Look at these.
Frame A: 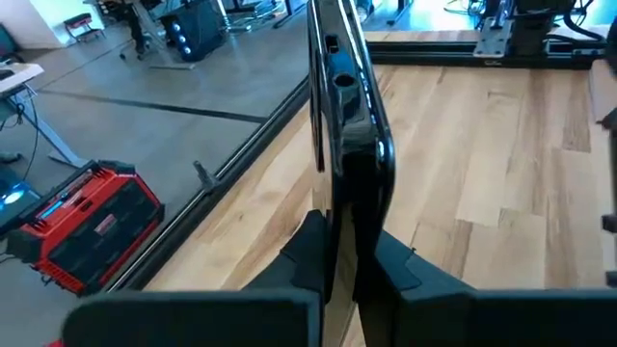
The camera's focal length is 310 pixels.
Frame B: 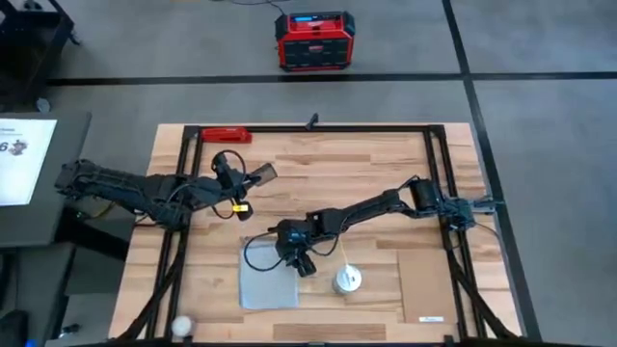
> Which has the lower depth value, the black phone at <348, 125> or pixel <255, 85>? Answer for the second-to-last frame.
the black phone at <348, 125>
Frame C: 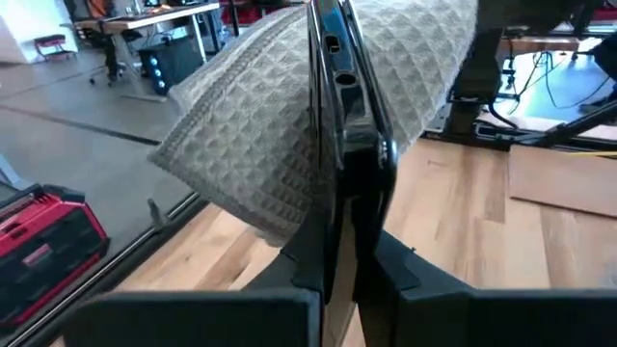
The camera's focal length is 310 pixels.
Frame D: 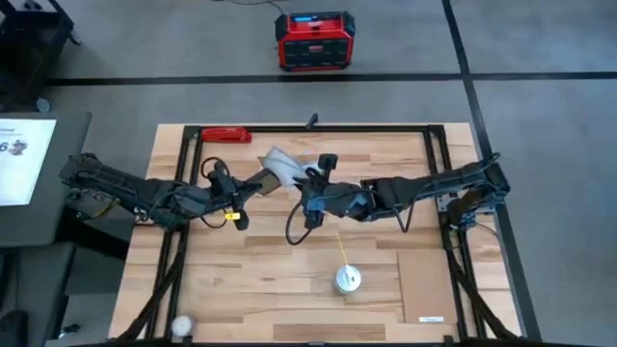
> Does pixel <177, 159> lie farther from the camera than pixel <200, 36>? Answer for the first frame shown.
no
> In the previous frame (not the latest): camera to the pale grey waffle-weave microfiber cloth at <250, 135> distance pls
roughly 0.12 m
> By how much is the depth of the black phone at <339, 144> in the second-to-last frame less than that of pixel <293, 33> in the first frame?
3.66 m
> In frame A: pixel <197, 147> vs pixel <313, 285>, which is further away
pixel <197, 147>
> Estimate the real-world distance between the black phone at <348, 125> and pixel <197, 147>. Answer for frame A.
roughly 2.49 m
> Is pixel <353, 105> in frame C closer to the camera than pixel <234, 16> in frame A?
yes
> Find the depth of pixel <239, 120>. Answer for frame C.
roughly 0.12 m
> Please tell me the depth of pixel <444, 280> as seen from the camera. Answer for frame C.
roughly 0.06 m
